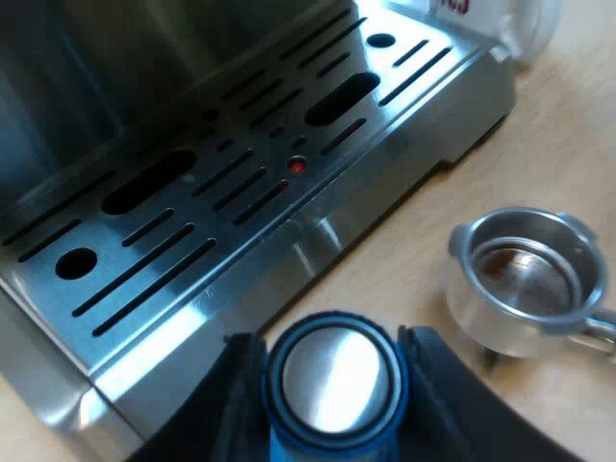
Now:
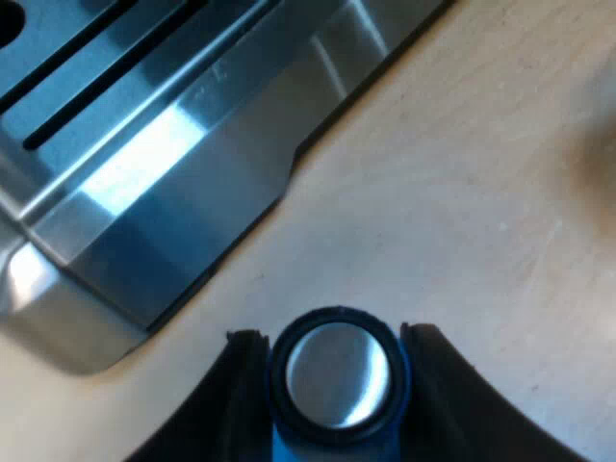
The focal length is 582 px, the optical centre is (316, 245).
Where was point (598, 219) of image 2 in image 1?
hidden
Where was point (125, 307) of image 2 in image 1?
[141, 433]
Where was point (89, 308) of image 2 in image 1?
[121, 432]
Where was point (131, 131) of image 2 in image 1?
[156, 324]
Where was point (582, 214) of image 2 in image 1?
hidden
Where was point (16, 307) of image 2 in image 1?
[80, 428]
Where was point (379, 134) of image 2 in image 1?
hidden
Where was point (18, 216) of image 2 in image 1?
[88, 374]
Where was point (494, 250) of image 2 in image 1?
hidden
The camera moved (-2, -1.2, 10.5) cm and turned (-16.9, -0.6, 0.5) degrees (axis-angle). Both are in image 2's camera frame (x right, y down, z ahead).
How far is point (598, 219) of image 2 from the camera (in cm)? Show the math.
In image 1: hidden, so can't triangulate
Estimated depth ≈ 18.0 cm
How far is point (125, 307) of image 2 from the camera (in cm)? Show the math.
In image 1: (141, 433)
Lens distortion: small
Corrected for the turn = (141, 433) rotated by (16.9, 0.6, -0.5) degrees = (157, 256)
Shift in y = 256 − 307 = -51 px
Pixels from centre = 256 − 245 = 11 px
Depth = (focal length × move down − pixels from centre × move ahead) ÷ shift = (582 × (-1.2) − 11 × 10.5) ÷ (-51) = (-698.4 − 115.5) ÷ (-51) = -813.9 ÷ (-51) = 16.0 cm
